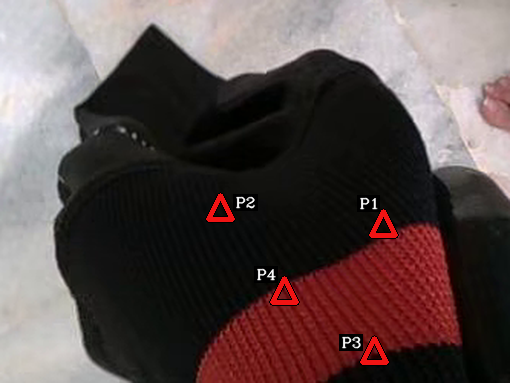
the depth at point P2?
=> 7cm
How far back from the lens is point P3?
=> 5cm
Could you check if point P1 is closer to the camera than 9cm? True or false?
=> true
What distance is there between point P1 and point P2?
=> 2cm
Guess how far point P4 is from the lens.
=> 6cm
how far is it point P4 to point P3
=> 1cm
